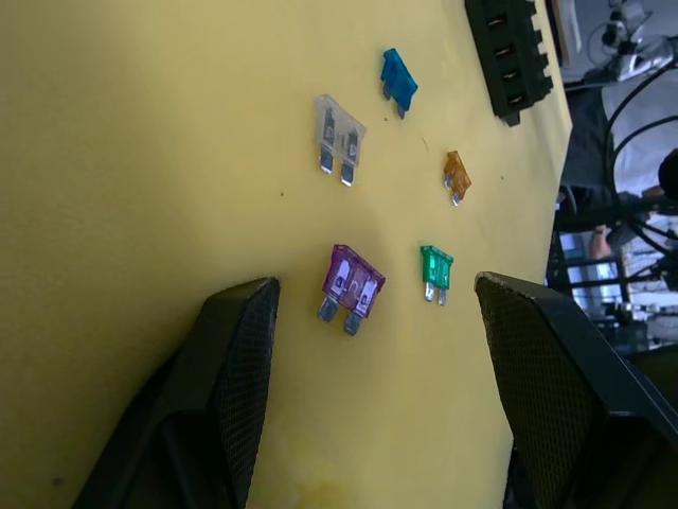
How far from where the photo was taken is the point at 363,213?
118 millimetres

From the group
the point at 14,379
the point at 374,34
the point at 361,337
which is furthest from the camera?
the point at 374,34

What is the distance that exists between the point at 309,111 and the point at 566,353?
80mm

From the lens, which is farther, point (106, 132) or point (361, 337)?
point (361, 337)

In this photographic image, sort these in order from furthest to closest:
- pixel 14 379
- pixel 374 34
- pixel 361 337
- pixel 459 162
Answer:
1. pixel 459 162
2. pixel 374 34
3. pixel 361 337
4. pixel 14 379

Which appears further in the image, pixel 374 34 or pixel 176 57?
pixel 374 34

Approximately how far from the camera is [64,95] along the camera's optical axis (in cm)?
6.0

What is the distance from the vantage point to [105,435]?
0.061m

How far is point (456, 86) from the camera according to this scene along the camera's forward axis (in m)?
0.207

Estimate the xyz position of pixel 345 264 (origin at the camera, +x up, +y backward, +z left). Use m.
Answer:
(-0.004, -0.106, -0.002)

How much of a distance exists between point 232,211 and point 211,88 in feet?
0.081

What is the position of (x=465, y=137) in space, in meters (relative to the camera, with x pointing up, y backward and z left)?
(0.055, -0.207, -0.063)

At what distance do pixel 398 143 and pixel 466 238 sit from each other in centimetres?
6.3

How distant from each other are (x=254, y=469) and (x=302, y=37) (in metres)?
0.101

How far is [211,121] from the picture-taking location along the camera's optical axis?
0.265 feet

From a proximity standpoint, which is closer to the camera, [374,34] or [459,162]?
[374,34]

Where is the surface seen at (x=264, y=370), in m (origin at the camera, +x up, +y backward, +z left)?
(-0.022, -0.075, 0.013)

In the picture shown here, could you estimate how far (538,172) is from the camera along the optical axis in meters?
0.357

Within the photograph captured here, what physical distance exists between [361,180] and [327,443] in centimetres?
6.9

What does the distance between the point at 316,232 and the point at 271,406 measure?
1.58 inches

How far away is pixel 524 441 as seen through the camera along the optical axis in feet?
0.240

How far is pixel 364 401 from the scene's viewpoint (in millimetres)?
105

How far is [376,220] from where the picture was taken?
0.123 m
